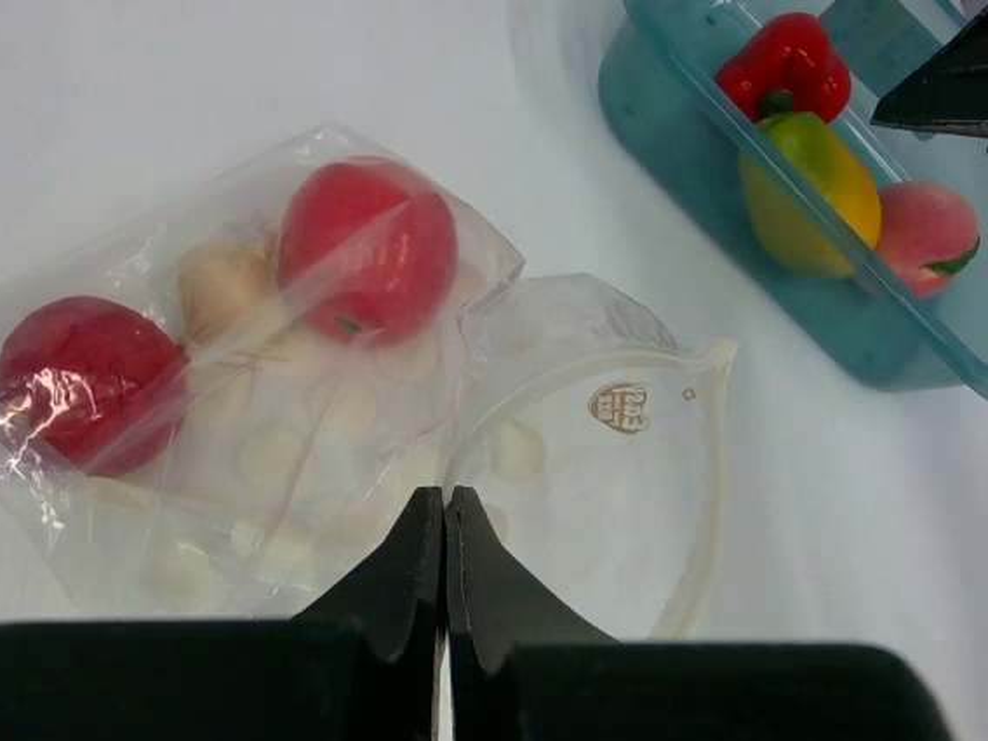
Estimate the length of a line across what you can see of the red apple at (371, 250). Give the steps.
Real size ≈ 7.5 cm
Edge pixels: (279, 250), (456, 250)
Apparent size = 456 − 279 = 177 px
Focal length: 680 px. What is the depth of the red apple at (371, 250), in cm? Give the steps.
Depth = focal length × real size ÷ apparent size = 680 × 7.5 ÷ 177 = 28.8 cm
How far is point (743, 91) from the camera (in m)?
0.425
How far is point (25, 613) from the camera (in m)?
0.255
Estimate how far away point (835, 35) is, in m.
0.489
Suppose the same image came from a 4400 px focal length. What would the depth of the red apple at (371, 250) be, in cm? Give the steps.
Depth = focal length × real size ÷ apparent size = 4400 × 7.5 ÷ 177 = 186.4 cm
